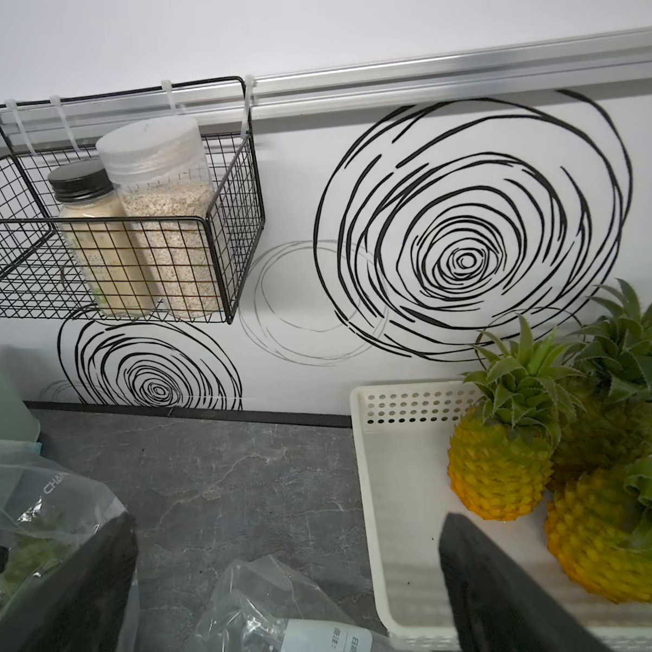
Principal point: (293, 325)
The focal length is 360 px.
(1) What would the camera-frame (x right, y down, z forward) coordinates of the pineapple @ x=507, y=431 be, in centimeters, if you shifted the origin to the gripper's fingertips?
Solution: (21.8, 4.9, 26.7)
